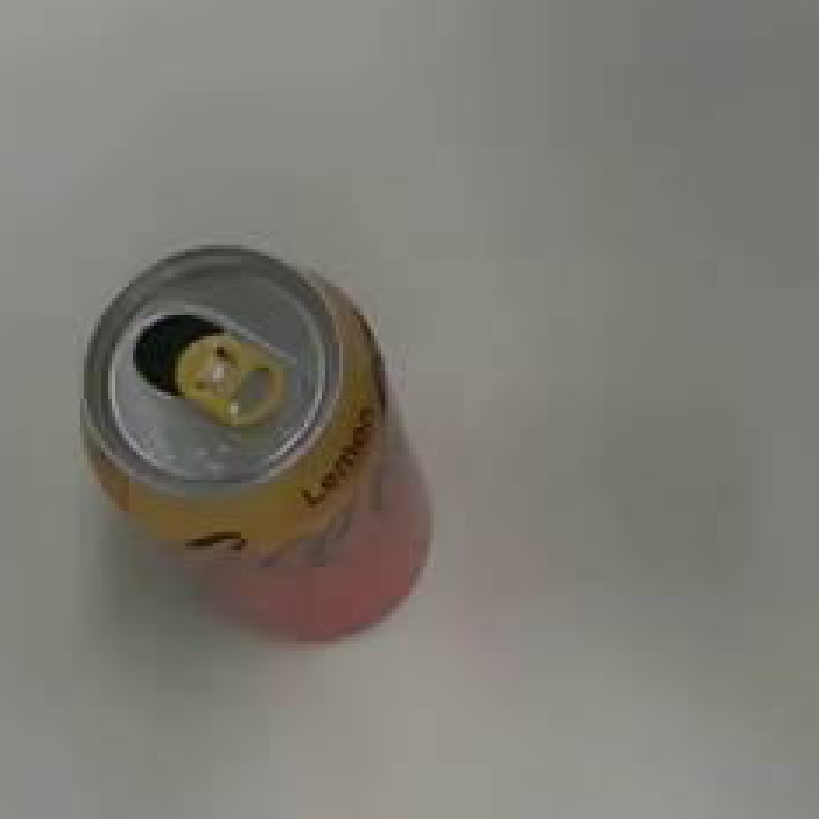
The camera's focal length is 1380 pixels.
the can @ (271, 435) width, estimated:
0.061 meters
